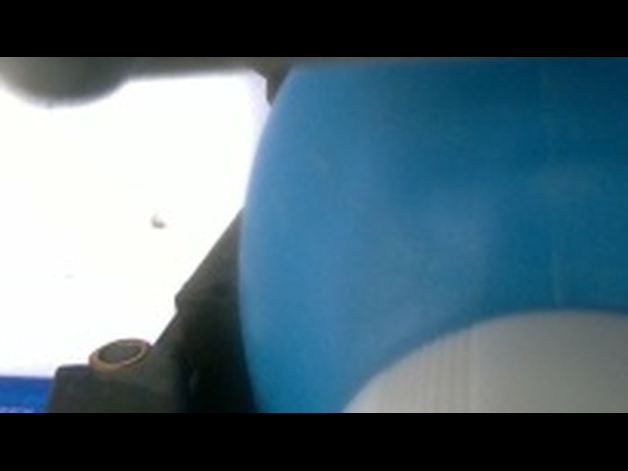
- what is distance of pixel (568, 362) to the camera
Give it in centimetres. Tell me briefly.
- Pixel (568, 362) has a depth from the camera of 6.0 cm.
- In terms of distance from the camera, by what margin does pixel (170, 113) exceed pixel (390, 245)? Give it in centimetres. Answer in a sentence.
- Compared with pixel (390, 245), pixel (170, 113) is farther from the lens by 20.4 cm.
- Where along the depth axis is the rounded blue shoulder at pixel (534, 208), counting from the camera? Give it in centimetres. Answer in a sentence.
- The camera's distance to the rounded blue shoulder at pixel (534, 208) comes out to 6.9 cm.
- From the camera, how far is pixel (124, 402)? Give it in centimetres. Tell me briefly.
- In camera coordinates, pixel (124, 402) has a depth of 8.3 cm.
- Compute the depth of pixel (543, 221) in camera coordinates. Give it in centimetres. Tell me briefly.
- The distance from the camera to pixel (543, 221) is 6.9 cm.
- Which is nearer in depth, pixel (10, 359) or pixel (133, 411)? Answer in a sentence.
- Between pixel (10, 359) and pixel (133, 411), the one closer to the camera is pixel (133, 411).
